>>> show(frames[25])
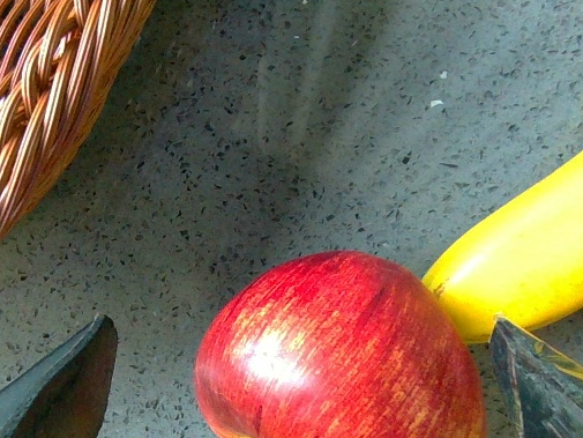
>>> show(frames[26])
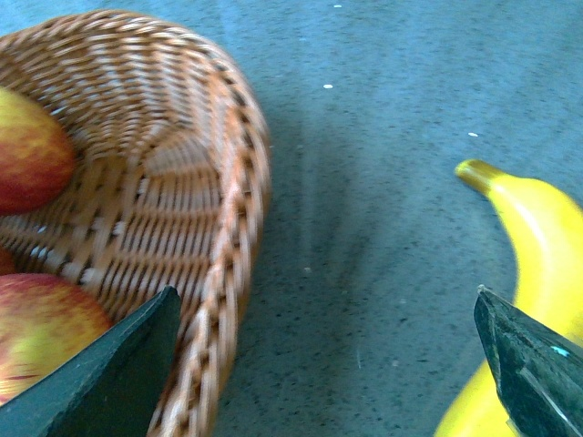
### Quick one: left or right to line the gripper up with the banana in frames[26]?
right

